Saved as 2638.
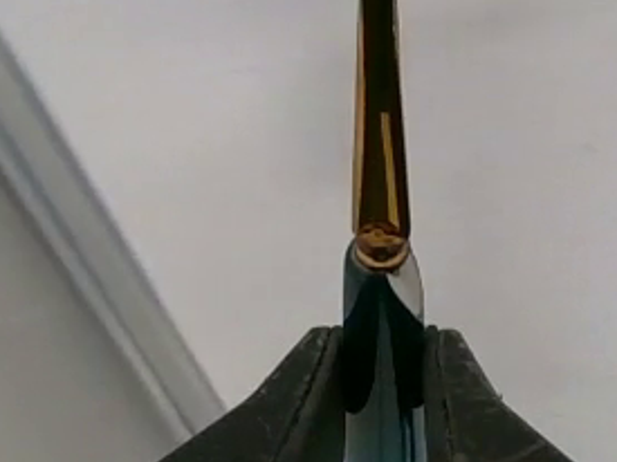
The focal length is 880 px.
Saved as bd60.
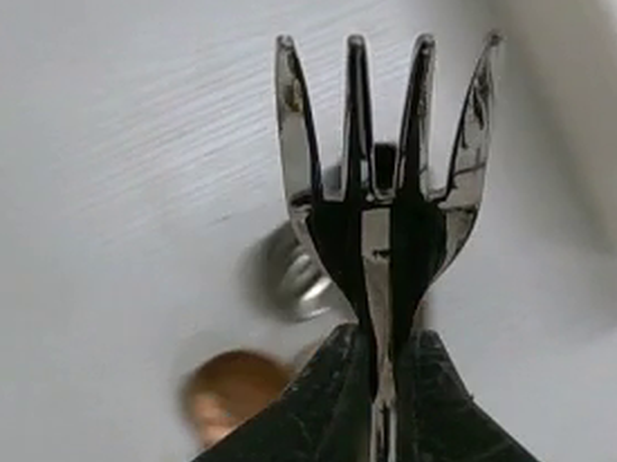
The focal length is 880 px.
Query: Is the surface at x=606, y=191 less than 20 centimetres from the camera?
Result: no
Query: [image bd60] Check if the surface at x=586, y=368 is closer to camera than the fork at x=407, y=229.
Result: no
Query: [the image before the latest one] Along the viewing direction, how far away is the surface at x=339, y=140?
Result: 24.7 centimetres
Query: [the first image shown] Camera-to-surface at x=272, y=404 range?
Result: 10.7 centimetres
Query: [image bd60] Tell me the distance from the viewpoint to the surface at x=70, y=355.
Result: 39.8 centimetres
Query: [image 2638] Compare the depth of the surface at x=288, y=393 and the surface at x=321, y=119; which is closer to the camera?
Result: the surface at x=288, y=393
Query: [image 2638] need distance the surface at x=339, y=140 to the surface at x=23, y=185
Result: 17.2 centimetres
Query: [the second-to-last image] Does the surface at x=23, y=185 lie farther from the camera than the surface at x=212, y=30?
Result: yes
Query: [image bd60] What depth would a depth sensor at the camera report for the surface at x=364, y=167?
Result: 13.4 centimetres
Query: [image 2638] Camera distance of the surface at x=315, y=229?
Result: 27.2 centimetres
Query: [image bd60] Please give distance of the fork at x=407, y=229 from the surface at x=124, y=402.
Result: 29.4 centimetres
